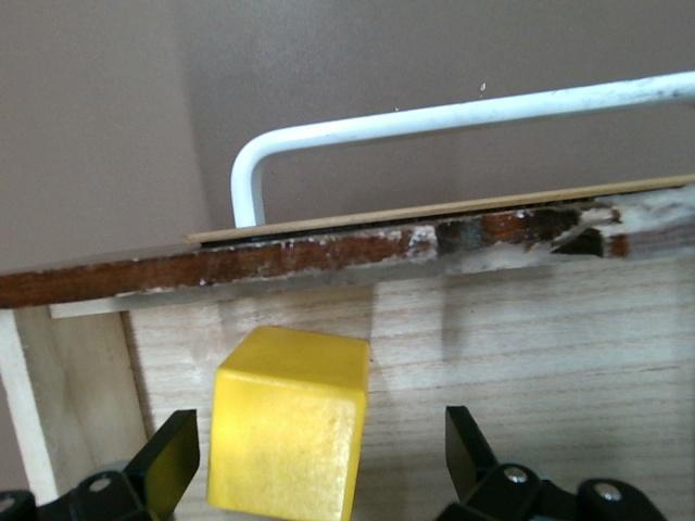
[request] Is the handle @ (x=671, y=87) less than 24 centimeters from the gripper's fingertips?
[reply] yes
